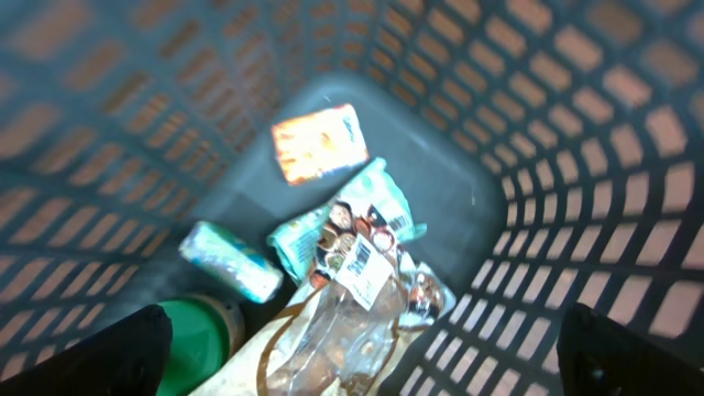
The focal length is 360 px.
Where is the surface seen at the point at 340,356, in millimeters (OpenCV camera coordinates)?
(-10, 122, 275)

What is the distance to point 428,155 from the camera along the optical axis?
35.0 cm

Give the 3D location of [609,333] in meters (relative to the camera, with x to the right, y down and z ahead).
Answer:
(0.055, 0.029, 0.075)

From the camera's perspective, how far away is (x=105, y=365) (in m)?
0.066

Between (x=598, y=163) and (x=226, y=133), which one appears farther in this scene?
(x=226, y=133)

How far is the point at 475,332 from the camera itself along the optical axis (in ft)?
0.871

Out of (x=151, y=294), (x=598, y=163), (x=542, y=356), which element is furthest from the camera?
(x=151, y=294)

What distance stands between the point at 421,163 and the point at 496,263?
0.375ft

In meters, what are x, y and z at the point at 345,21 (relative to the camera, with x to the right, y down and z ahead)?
(-0.006, -0.134, 0.269)

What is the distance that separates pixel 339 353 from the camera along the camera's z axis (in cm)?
27.3

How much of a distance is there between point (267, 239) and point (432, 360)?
168mm

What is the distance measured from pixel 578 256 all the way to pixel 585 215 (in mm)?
32

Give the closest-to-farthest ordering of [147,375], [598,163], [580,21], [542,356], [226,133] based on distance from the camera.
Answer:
[147,375] → [580,21] → [542,356] → [598,163] → [226,133]

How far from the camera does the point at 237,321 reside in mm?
271

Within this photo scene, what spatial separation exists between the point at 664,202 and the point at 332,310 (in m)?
0.210

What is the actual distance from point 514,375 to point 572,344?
14.9 cm

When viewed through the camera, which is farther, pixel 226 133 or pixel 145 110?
pixel 226 133

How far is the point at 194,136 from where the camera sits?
0.238 m

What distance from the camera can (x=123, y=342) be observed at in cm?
7.0

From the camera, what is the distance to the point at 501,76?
240mm

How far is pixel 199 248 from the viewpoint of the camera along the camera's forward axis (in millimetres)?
264

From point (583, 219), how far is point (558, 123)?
67mm

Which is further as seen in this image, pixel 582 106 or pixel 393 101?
pixel 393 101
